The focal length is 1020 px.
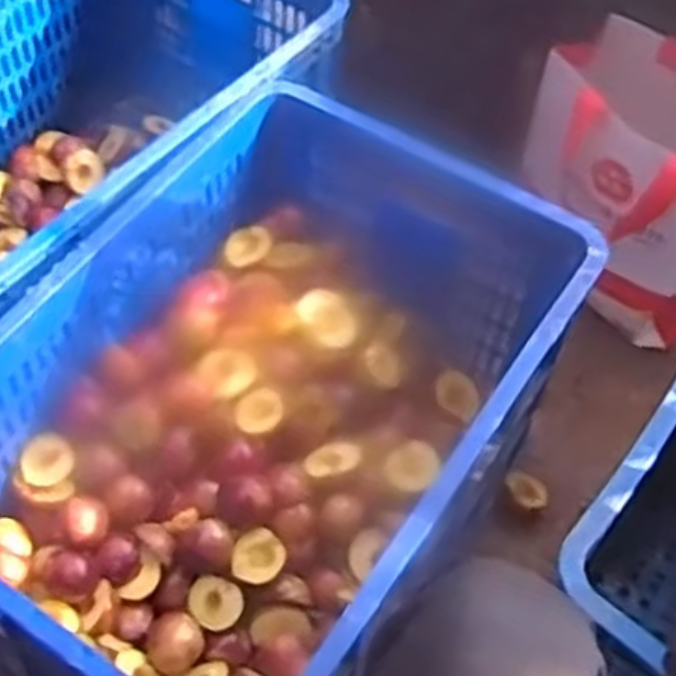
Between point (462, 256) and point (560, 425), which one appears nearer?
point (462, 256)

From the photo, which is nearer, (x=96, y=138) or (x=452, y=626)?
(x=452, y=626)

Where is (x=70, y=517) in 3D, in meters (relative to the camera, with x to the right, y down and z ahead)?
(-0.226, 0.152, 0.842)

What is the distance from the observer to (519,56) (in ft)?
3.944

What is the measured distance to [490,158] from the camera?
4.178ft

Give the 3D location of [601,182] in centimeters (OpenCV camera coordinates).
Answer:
(25.6, -15.1, 101.9)

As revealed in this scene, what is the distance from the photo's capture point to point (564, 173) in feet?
3.407

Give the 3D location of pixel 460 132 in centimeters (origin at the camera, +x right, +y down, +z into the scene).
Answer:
(15.1, -25.4, 128.6)

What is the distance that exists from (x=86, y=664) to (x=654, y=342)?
0.728 metres

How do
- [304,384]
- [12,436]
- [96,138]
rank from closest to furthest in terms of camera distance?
[12,436]
[304,384]
[96,138]

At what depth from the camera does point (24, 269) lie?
84.0cm

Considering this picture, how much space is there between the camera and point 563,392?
1146 mm

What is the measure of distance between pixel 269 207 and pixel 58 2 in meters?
0.410

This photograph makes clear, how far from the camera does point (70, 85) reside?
1300mm

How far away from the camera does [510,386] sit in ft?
2.592

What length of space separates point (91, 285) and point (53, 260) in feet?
0.134

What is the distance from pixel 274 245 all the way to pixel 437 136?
36.0 centimetres

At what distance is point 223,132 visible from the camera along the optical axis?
0.947 m

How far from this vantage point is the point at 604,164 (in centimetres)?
101.1

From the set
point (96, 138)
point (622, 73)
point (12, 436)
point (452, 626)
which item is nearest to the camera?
point (452, 626)

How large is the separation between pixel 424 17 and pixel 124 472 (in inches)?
26.81

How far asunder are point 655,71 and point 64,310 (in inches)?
24.70

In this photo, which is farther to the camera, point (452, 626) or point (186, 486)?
point (186, 486)
